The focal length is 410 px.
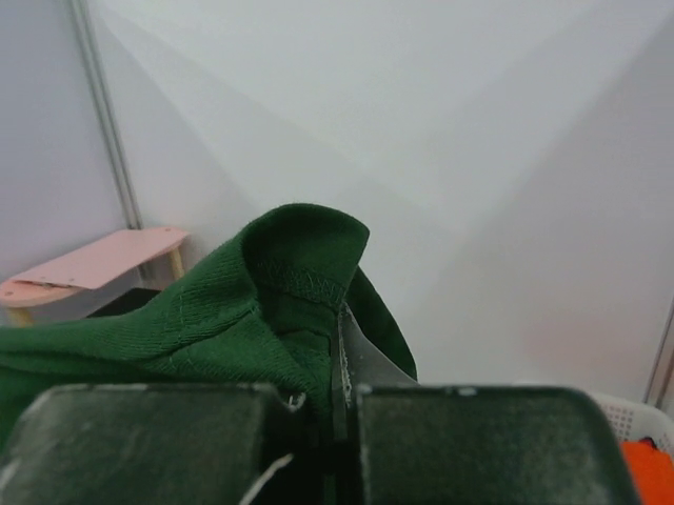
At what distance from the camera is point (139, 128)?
3.247 ft

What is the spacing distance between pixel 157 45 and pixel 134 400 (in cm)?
103.4

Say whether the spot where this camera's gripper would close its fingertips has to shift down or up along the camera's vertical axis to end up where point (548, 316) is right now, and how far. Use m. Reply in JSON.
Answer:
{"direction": "down", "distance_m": 0.099}

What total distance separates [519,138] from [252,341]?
706 millimetres

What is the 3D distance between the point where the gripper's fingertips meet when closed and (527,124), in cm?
65.7

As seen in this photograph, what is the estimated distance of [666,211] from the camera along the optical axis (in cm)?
64.4

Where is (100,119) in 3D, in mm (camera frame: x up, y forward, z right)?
(323, 983, -565)

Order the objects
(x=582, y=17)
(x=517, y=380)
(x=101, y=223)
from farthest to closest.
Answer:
1. (x=101, y=223)
2. (x=517, y=380)
3. (x=582, y=17)

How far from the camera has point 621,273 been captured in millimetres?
702

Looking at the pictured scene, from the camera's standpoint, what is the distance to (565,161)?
2.209 ft

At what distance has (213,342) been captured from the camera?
10.0 centimetres

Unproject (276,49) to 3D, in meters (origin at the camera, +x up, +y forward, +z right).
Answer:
(0.392, 0.788, -0.113)

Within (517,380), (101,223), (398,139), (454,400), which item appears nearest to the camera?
(454,400)

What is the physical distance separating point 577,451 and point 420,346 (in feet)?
3.039

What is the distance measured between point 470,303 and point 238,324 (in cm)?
79.4

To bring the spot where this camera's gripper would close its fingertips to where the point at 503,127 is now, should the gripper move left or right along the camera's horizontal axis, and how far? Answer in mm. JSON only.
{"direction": "right", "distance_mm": 287}

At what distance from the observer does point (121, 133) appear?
1017 mm

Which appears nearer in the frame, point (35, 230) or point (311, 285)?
point (311, 285)

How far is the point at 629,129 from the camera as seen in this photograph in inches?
24.55

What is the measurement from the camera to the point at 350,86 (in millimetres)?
762

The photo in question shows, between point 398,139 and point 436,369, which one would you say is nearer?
point 398,139

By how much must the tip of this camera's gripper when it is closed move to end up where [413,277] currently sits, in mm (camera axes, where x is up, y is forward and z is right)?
(-29, 712, 165)

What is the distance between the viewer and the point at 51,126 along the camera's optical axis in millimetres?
876

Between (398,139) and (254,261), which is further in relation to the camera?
(398,139)

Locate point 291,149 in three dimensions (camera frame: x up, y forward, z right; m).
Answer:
(0.216, 0.857, -0.091)

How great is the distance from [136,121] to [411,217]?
69.7 cm

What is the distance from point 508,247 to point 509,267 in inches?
1.61
